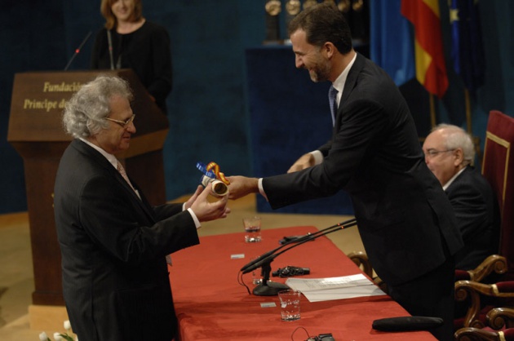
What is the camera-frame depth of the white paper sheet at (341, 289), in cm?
643.4
